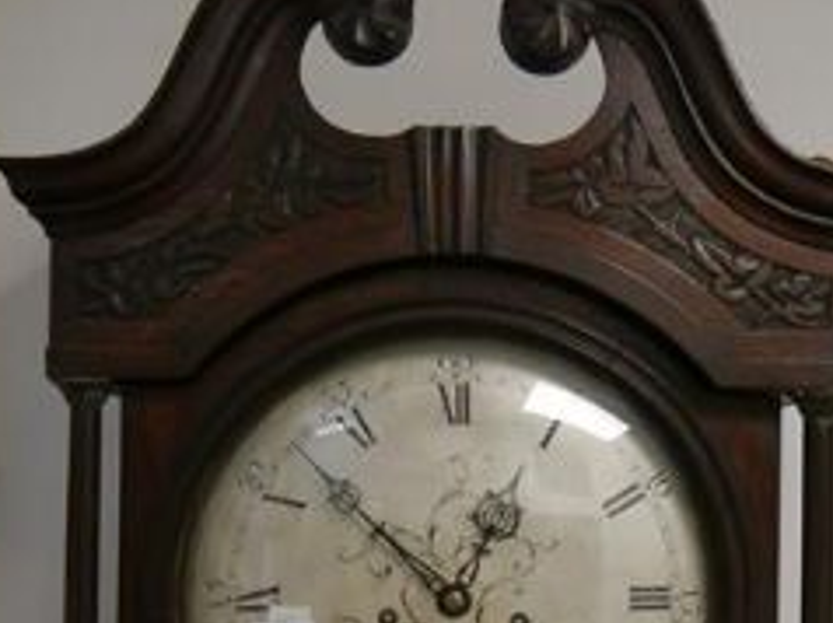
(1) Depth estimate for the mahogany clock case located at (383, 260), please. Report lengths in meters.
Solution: 1.073
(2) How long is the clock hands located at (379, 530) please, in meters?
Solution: 0.145
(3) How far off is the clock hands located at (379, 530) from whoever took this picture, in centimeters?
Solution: 108.3
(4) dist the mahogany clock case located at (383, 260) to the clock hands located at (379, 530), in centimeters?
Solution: 16.0
